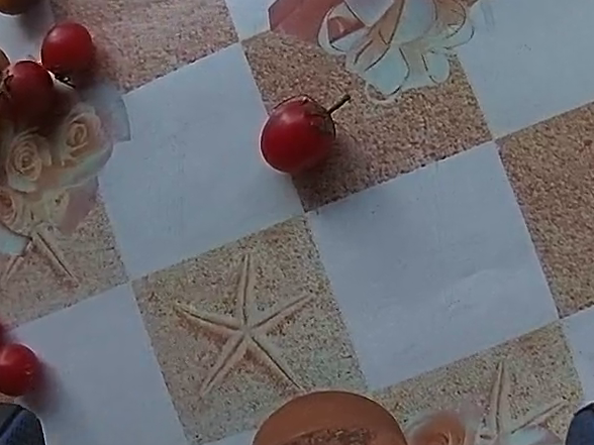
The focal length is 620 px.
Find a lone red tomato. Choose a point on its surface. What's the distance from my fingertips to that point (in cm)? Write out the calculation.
Where the fingertips would meet: pixel (307, 404), depth ≈ 12.9 cm
Lone red tomato: pixel (298, 135), depth ≈ 18.2 cm
Forward = object depth − fingertip depth = 18.2 − 12.9 = 5.3 cm
Right of the fingertips ≈ -0.2 cm
Down from the fingertips ≈ -6.5 cm
Distance = √(forward² + right² + down²) = √(5.3² + (-0.2)² + (-6.5)²) = 8.4 cm
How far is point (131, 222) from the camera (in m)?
0.21
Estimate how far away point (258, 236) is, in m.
0.20
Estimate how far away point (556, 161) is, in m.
0.19
